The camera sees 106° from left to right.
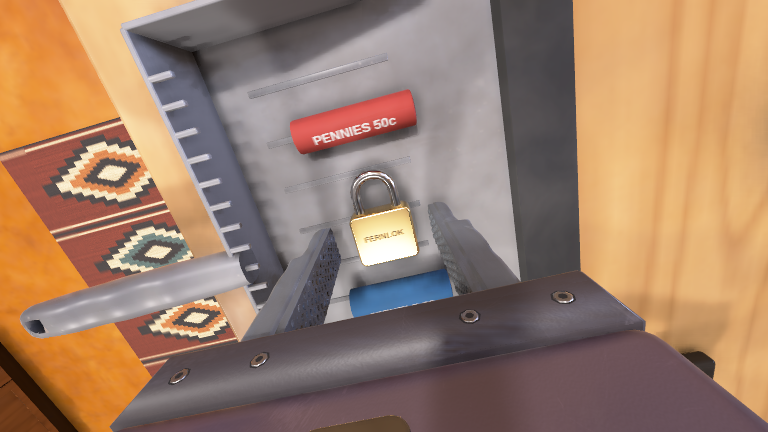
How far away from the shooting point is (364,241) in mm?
187

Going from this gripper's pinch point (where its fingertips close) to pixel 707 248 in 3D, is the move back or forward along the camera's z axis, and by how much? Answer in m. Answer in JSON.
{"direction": "forward", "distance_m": 0.026}

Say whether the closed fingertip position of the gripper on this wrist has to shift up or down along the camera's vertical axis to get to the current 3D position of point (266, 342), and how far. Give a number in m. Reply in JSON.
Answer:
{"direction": "down", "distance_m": 0.022}

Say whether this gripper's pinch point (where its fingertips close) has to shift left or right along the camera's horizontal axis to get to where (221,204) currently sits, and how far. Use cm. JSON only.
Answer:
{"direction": "left", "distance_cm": 8.3}

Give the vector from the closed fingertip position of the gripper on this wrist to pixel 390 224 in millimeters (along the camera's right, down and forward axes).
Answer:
(5, -5, -2)

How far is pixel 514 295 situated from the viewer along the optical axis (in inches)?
2.68

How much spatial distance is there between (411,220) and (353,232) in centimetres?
3.8

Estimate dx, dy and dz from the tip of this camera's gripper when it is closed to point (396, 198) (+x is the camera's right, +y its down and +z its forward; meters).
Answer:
(0.009, -0.022, -0.003)

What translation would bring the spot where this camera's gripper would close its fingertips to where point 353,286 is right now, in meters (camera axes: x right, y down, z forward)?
(-0.022, 0.042, 0.031)

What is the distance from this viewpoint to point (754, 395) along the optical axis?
10.25 inches

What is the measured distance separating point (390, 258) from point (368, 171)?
0.059 meters

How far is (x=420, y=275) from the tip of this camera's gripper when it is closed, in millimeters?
44

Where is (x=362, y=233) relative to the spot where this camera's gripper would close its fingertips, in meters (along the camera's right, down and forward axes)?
(-0.013, 0.000, 0.000)

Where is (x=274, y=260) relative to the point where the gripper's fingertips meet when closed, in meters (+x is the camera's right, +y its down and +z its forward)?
(-0.076, 0.020, 0.017)

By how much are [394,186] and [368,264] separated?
2.16 inches

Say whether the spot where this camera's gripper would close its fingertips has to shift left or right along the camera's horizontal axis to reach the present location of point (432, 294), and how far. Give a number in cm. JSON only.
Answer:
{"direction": "right", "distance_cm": 3.3}

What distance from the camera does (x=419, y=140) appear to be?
18.1 cm

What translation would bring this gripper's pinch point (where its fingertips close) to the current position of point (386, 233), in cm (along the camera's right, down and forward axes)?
(0.2, 0.0, 0.0)

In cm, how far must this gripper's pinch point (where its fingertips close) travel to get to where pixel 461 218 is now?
5.6

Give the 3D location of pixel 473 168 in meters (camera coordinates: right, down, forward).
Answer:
(0.058, -0.031, 0.186)
